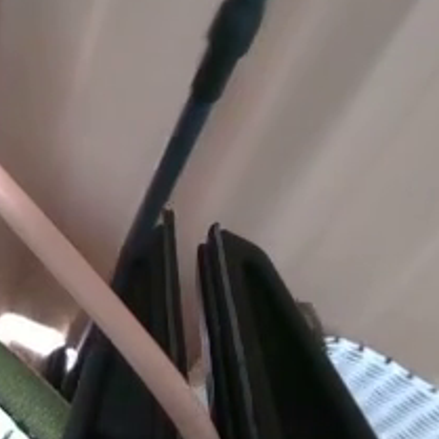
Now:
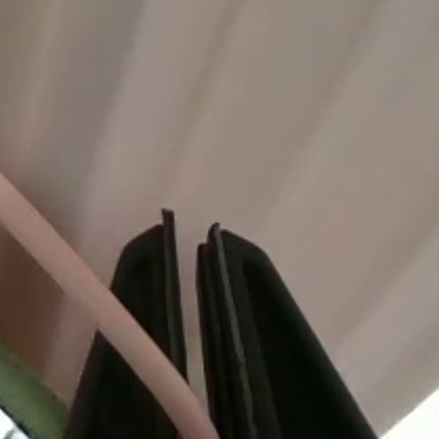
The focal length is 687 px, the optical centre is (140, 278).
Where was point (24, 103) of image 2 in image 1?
[293, 9]
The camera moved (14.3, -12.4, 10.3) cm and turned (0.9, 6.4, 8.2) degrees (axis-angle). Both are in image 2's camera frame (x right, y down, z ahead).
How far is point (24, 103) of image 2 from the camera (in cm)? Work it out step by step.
Same point in image 1: (293, 9)
Lens distortion: small
Corrected for the turn = (293, 9) rotated by (-0.9, -6.4, -8.2) degrees = (176, 12)
Disparity in x = 176 - 24 = 152 px
Pixels from centre = 176 - 140 = 36 px
Depth = (focal length * move right - pixels from centre * move ahead) / disparity = (687 * 14.3 - 36 * 10.3) / 152 = (9824.1 - 370.8) / 152 = 9453.3 / 152 = 62.2 cm
